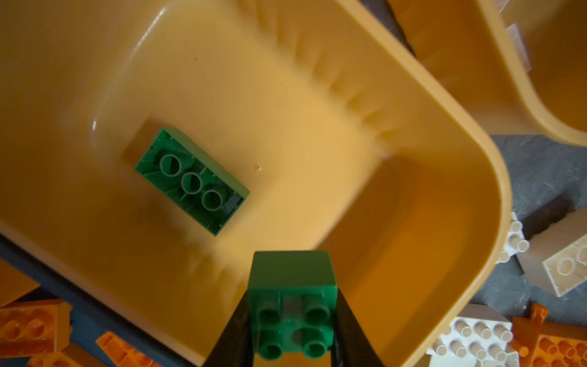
the green brick near (176, 166) horizontal side vs hand = left
TCP approach offset of the orange lego near (533, 333) = 3.4 cm
lateral correction for the orange two-by-four brick near (125, 356) = left
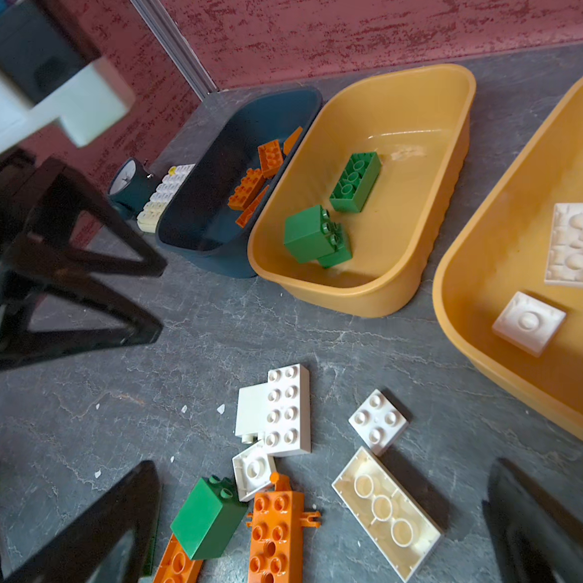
the green brick near (211, 513) horizontal side vs hand = left
TCP approach offset of the green brick near (211, 513) = 8.8 cm
